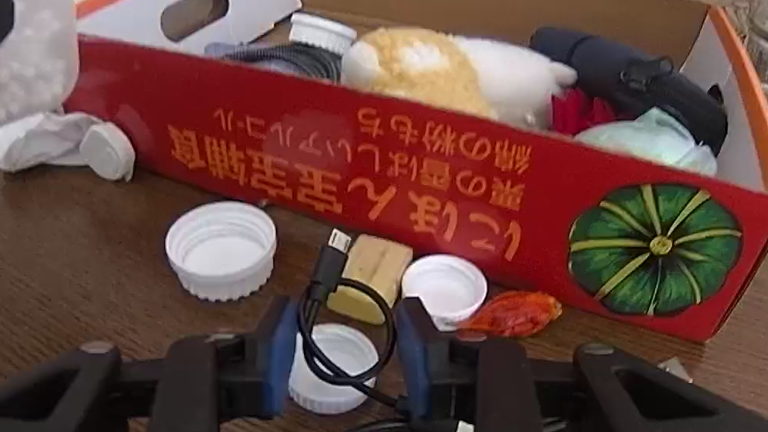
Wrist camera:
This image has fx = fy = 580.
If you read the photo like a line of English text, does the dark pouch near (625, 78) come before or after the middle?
After

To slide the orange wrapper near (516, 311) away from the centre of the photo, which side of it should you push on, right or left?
Left

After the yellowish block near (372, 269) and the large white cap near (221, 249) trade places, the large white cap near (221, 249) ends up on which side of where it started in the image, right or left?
Right

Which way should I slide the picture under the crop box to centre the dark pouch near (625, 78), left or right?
Left

